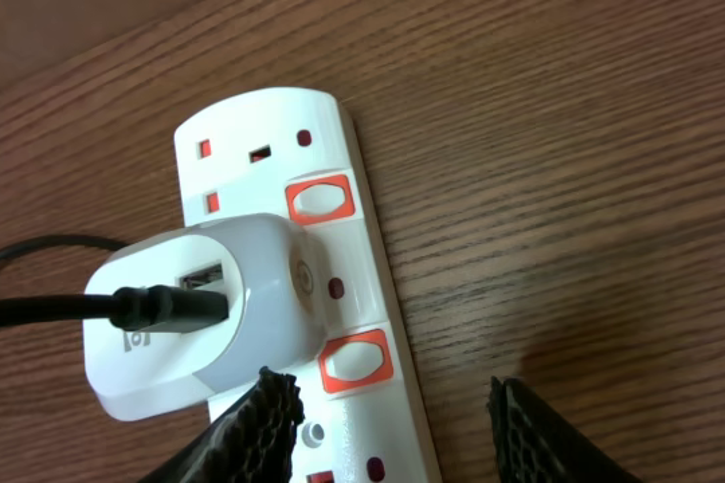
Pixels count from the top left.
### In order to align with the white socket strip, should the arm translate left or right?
Pretty sure it's left.

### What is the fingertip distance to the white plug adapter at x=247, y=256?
Roughly 2.1 inches.

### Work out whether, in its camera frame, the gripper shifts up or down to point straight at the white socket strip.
That's a move up.

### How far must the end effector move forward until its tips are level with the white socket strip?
3.3 inches along the approach axis.

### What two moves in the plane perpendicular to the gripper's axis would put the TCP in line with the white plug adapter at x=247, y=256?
You'd move 1.6 inches to the left and 0.8 inches up.

